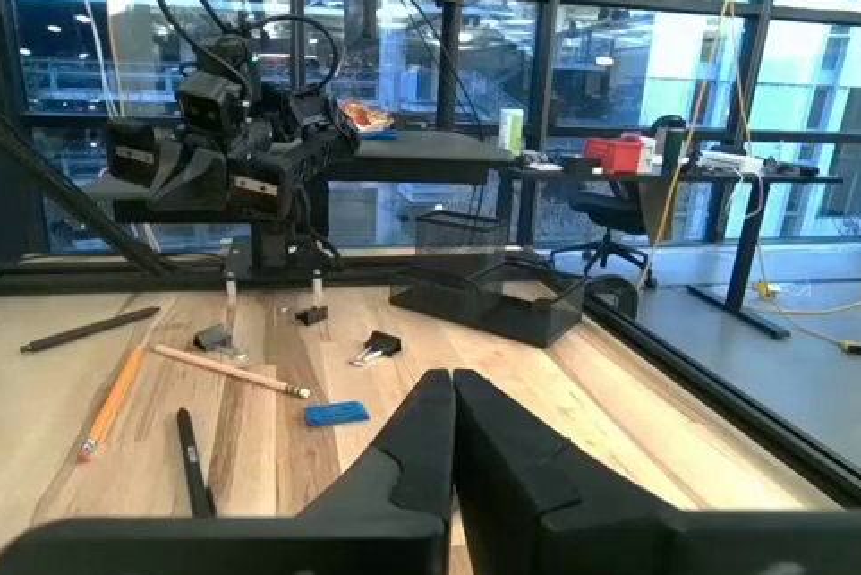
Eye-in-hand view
Question: Give the end-effector-frame move to the blue eraser at (346, 412), all three parts. Give it in centimetres. Reply in plain English.
Answer: The TCP reaches the blue eraser at (346, 412) after a tool-frame translation of 5.7 cm to the left, 19.6 cm down and 30.0 cm forward.

Question: What distance lies between the orange pencil at (111, 405) and the tips of the gripper (centimetres)? Reply in plain English.
Answer: The separation between the fingertips and the orange pencil at (111, 405) measures 43.0 cm.

